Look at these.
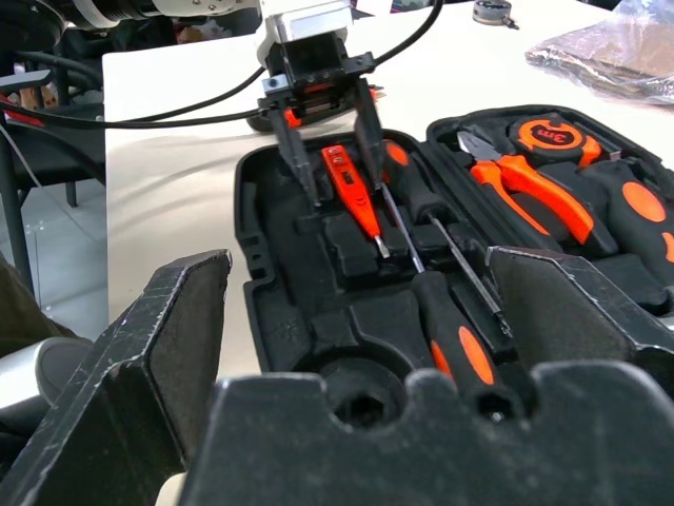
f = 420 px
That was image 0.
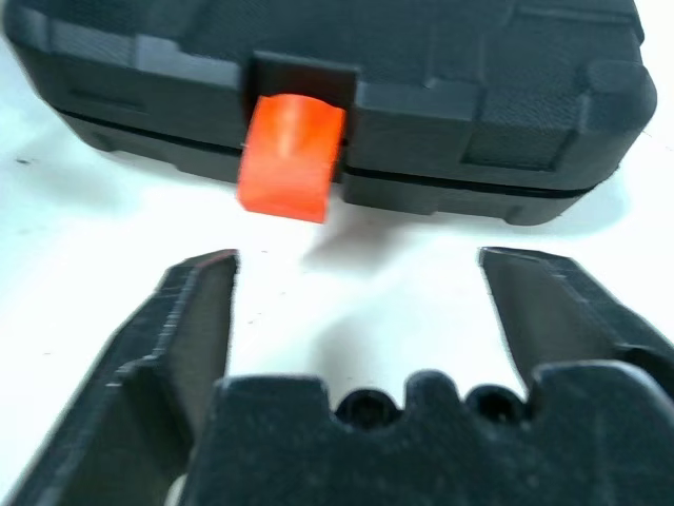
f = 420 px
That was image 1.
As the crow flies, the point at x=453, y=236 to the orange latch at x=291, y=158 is 7.9 centimeters.
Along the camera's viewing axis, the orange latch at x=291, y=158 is 13.3 centimeters out.
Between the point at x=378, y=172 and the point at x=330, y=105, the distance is 3.2 centimeters.
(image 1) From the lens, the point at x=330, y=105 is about 13.9 centimeters away.
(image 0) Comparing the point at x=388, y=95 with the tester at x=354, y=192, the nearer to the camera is the tester at x=354, y=192.
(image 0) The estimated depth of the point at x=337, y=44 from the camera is 26.6 centimeters.
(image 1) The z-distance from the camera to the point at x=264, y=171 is 13.4 centimeters.
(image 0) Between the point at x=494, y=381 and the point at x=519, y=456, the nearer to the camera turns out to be the point at x=519, y=456.
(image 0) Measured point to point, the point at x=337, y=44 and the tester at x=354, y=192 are 9.5 centimeters apart.
